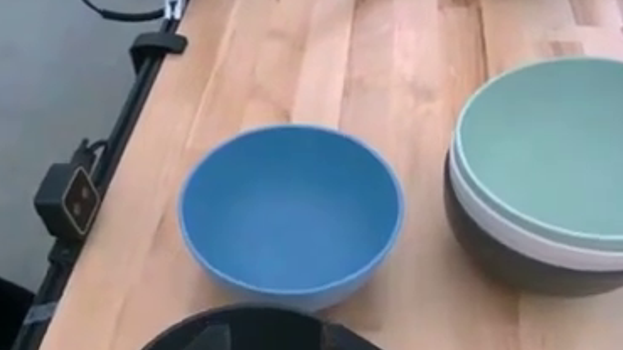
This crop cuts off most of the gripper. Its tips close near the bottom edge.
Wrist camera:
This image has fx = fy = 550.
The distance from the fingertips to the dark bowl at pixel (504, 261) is 11.3 in.
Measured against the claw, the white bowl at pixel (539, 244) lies right.
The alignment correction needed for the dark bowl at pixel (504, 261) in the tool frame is 6.4 in right and 2.8 in down.
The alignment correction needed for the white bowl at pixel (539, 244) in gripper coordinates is 6.5 in right and 1.9 in down.
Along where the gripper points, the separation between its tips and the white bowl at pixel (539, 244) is 7.8 in.
